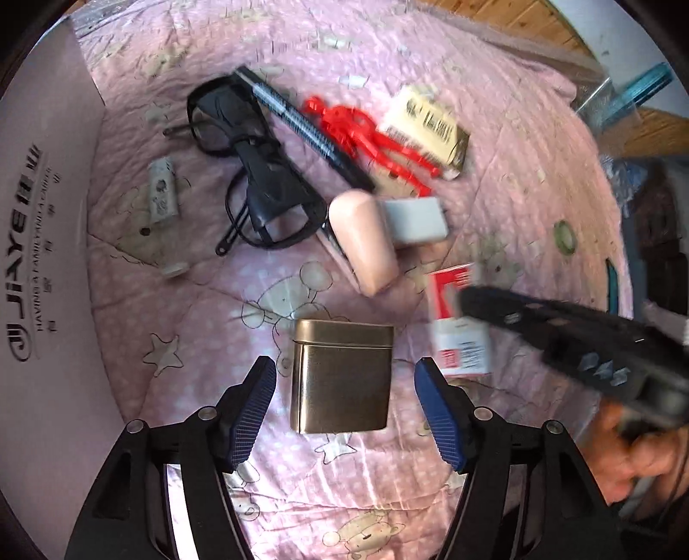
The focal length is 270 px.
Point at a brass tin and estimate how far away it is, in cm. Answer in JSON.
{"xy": [342, 374], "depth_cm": 10.6}
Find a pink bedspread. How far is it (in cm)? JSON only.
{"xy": [215, 301], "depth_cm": 13.7}
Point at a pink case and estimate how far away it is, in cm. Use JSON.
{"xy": [366, 241], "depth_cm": 13.3}
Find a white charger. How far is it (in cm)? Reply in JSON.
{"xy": [415, 217], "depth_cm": 16.3}
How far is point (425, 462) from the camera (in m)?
0.165
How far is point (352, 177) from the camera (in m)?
0.165
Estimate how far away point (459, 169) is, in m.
0.181
